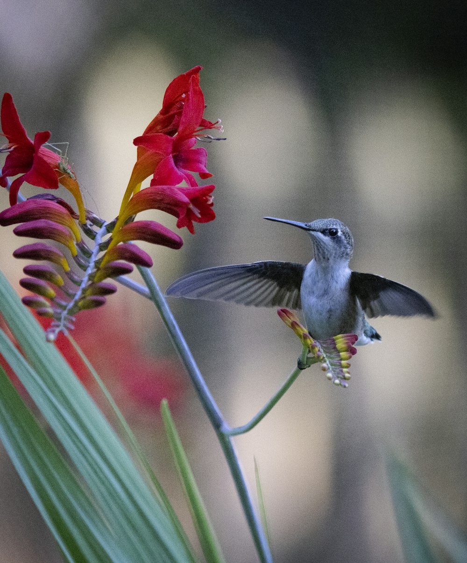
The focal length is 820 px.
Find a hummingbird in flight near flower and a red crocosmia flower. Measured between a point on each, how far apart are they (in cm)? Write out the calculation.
Hummingbird in flight near flower: pixel (310, 286), depth ≈ 33.3 cm
Red crocosmia flower: pixel (173, 137), depth ≈ 27.0 cm
Offset in the image plane ≈ 7.1 cm
Depth offset = 33.3 - 27.0 = 6.3 cm
Distance = √(offset in the image plane² + depth offset²) = √(7.1² + 6.3²) = 9.5 cm
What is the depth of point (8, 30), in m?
0.407
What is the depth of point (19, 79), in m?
0.411
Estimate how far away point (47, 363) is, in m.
0.264
